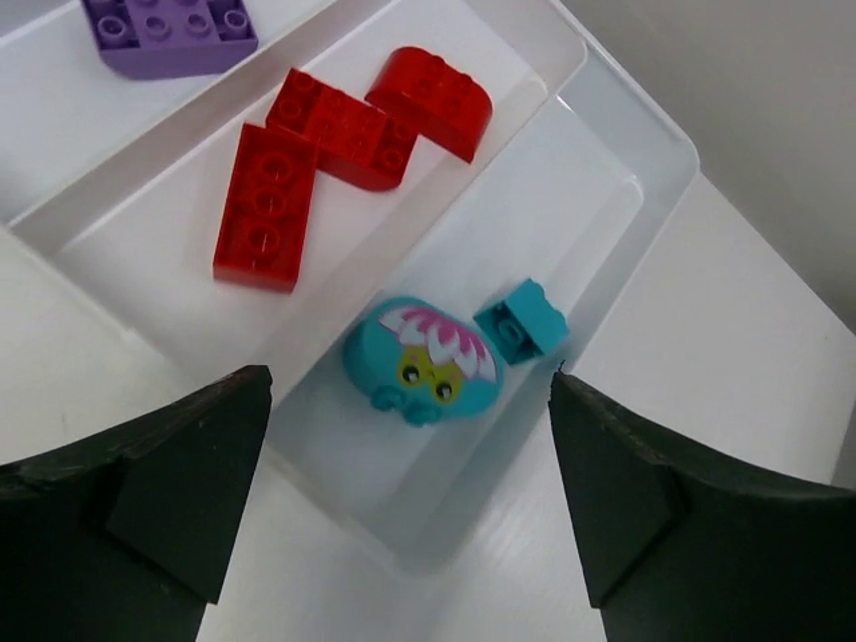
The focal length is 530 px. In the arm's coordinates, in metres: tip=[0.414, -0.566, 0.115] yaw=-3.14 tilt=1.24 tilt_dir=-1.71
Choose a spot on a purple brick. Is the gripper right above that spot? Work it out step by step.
Purple brick: pixel (147, 39)
Spot straight below the gripper: (341, 424)
Gap right in the picture ~ -0.096 m
Gap up in the picture ~ 0.144 m
Picture right, in the arm's axes = (cos(yaw), sin(yaw)) = (cos(-3.14), sin(-3.14)) = (-1.000, -0.002)
Picture up, in the arm's axes = (-sin(yaw), cos(yaw)) = (0.002, -1.000)
Move = gap right * picture right + gap up * picture up = -0.096 * (-1.000, -0.002) + 0.144 * (0.002, -1.000) = (0.096, -0.144) m
Target = tip + move = (0.414, -0.566) + (0.096, -0.144) = (0.510, -0.710) m
Length of the move = sqrt(0.096**2 + (-0.144)**2) = 0.173 m
Lined up (within 0.02 m)? 0.173 >= 0.02, so no
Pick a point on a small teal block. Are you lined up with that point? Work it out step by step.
Small teal block: pixel (524, 327)
Spot straight below the gripper: (341, 424)
Gap right in the picture ~ 0.071 m
Gap up in the picture ~ 0.042 m
Picture right, in the arm's axes = (cos(yaw), sin(yaw)) = (cos(-3.14), sin(-3.14)) = (-1.000, -0.002)
Picture up, in the arm's axes = (-sin(yaw), cos(yaw)) = (0.002, -1.000)
Move = gap right * picture right + gap up * picture up = 0.071 * (-1.000, -0.002) + 0.042 * (0.002, -1.000) = (-0.071, -0.042) m
Target = tip + move = (0.414, -0.566) + (-0.071, -0.042) = (0.343, -0.608) m
Length of the move = sqrt((-0.071)**2 + (-0.042)**2) = 0.082 m
Lined up (within 0.02 m)? 0.082 >= 0.02, so no
